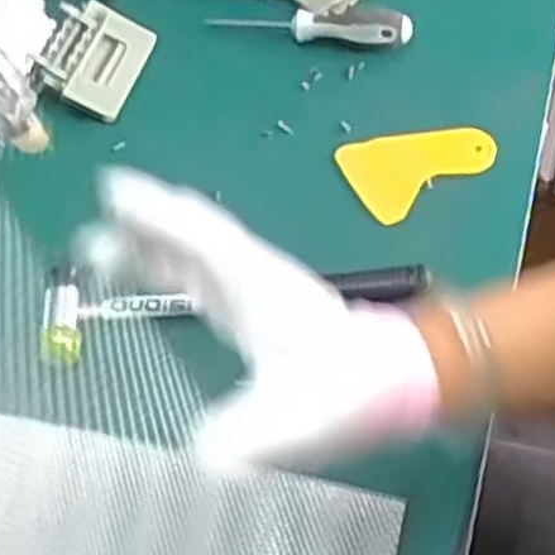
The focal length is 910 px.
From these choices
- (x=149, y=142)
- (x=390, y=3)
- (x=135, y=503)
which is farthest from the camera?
(x=390, y=3)

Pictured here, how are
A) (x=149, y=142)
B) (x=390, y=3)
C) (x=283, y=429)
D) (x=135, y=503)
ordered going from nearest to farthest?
(x=283, y=429), (x=135, y=503), (x=149, y=142), (x=390, y=3)

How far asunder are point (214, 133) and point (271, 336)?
31.0cm

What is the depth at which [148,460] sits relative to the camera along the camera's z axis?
1.769 feet

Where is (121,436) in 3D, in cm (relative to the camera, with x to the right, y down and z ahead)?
(-9.1, 9.4, 54.5)

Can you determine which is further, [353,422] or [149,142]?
[149,142]

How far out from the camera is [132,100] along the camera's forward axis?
0.68m

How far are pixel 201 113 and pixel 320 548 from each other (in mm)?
320

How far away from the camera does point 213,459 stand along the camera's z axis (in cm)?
37.6

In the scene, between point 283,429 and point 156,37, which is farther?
point 156,37

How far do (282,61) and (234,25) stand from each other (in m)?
0.06

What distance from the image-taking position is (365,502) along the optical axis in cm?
51.1

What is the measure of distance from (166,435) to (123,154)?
219 mm

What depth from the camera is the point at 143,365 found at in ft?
1.82

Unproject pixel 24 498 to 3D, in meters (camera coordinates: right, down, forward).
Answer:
(-0.147, 0.129, 0.542)

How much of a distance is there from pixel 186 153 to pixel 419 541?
0.32 metres

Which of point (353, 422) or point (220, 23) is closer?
point (353, 422)

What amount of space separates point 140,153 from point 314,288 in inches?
11.58

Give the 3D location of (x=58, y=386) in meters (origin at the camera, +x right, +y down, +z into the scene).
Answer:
(-0.133, 0.066, 0.563)

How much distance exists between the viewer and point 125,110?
2.204ft

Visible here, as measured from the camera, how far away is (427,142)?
24.99 inches

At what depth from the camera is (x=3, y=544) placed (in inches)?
21.02

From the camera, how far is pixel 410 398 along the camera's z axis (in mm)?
393
